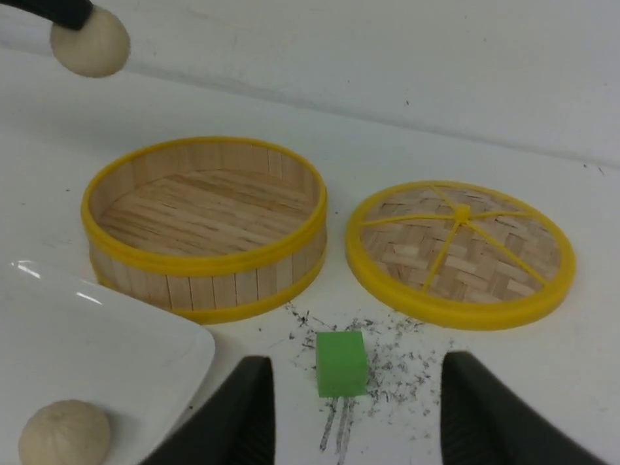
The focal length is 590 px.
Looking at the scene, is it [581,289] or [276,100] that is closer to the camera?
[581,289]

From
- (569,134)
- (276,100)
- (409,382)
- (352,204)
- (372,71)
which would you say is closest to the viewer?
(409,382)

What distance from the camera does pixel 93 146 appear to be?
76.4 centimetres

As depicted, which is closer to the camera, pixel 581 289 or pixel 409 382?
pixel 409 382

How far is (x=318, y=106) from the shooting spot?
0.87 m

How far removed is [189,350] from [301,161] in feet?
0.77

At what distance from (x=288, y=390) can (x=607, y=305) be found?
11.87 inches

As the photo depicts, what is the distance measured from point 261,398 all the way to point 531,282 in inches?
18.46

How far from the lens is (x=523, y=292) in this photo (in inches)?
20.21

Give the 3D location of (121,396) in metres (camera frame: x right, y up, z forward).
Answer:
(-0.138, -0.120, 0.438)

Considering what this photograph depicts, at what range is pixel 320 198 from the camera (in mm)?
544

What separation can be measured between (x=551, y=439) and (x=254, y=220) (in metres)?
0.52

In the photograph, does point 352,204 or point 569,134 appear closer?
point 352,204

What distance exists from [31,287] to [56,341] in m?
0.07

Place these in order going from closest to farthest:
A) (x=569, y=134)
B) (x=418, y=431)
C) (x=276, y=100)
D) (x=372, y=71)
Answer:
(x=418, y=431), (x=569, y=134), (x=372, y=71), (x=276, y=100)

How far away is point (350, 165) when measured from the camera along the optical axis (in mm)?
735

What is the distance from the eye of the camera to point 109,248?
49.3cm

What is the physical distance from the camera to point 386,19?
753mm

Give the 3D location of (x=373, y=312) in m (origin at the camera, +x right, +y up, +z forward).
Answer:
(0.056, -0.071, 0.519)

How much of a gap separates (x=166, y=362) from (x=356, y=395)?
148 millimetres

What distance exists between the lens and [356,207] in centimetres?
65.7

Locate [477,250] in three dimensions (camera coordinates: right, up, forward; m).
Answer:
(0.154, -0.016, 0.541)

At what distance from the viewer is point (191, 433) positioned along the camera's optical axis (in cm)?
8.6
